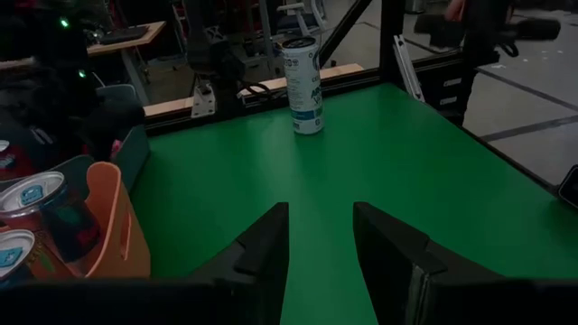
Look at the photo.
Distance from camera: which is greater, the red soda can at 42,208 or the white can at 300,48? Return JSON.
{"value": "white can"}

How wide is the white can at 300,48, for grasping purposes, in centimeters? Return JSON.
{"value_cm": 5.3}

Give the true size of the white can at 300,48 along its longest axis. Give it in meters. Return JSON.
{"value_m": 0.156}

